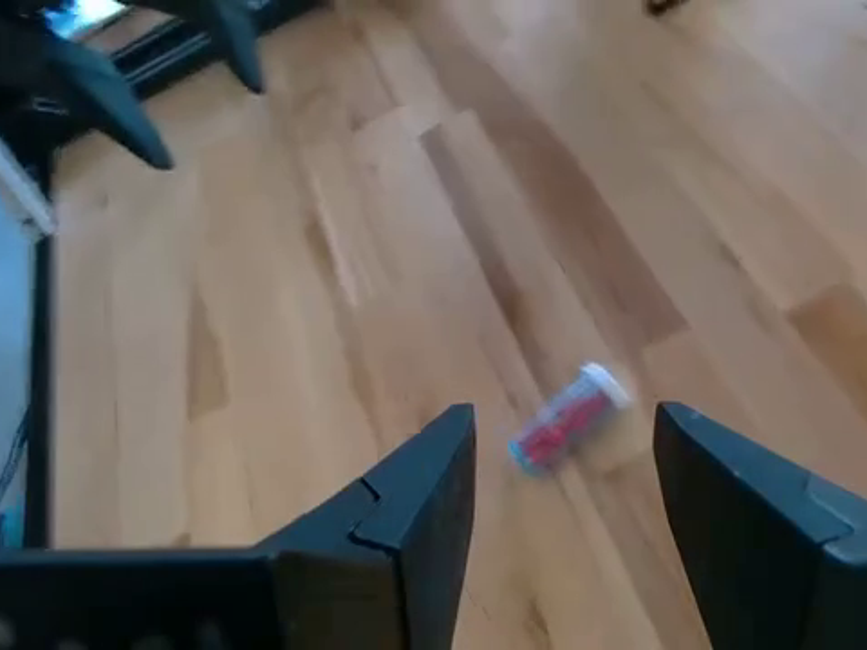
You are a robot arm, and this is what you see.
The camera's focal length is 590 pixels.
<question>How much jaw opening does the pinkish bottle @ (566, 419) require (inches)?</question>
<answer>For the pinkish bottle @ (566, 419), the width is 1.1 in.</answer>
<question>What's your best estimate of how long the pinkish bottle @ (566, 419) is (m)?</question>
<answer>A ruler laid along the pinkish bottle @ (566, 419) would read about 0.065 m.</answer>
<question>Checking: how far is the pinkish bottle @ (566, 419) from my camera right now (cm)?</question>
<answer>The camera is separated from the pinkish bottle @ (566, 419) by 29.4 cm.</answer>
